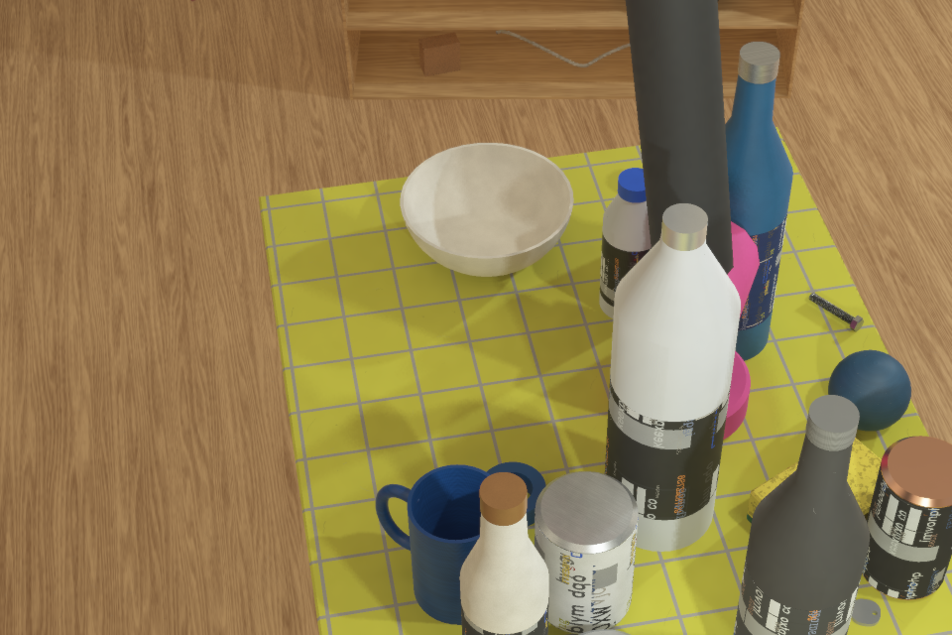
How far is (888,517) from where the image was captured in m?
1.209

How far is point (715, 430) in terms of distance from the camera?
1217mm

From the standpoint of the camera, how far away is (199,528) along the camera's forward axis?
240.0cm

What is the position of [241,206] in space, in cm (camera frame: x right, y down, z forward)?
(-40.6, -19.1, 288.2)

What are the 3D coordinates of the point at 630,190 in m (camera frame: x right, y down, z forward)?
(0.128, -0.106, 1.379)

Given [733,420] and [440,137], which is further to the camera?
[440,137]

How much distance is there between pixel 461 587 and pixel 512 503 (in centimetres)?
9.9

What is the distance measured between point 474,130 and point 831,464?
6.758 feet

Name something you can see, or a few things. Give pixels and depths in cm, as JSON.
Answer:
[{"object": "can", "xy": [587, 550], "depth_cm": 117.0}]

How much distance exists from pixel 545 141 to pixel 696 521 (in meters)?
1.768

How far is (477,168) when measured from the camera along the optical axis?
156.9 cm

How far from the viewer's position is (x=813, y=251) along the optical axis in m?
1.532

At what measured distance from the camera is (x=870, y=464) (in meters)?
1.311

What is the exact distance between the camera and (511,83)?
3099 millimetres

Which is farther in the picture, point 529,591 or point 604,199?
point 604,199

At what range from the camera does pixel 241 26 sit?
3.250m

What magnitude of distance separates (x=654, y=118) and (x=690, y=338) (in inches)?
6.30

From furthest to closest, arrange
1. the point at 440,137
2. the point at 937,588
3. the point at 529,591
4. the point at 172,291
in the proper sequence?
the point at 440,137, the point at 172,291, the point at 937,588, the point at 529,591
